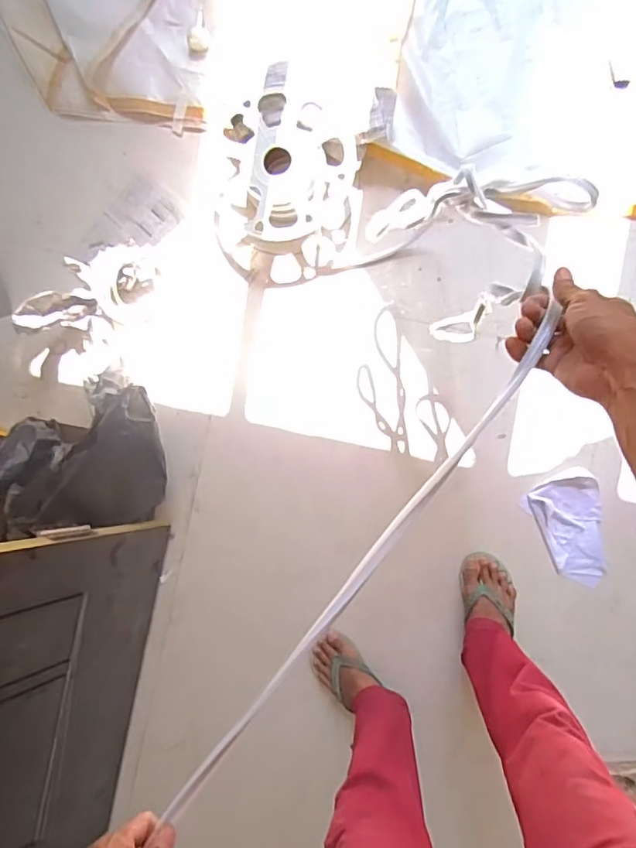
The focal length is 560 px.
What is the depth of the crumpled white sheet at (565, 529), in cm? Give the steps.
Edges: (578, 473), (578, 582)
Actual span ≈ 21.5 cm
Apparent span = 582 - 473 = 109 px
Depth = focal length × actual span / apparent span = 560 × 21.5 / 109 = 110.5 cm
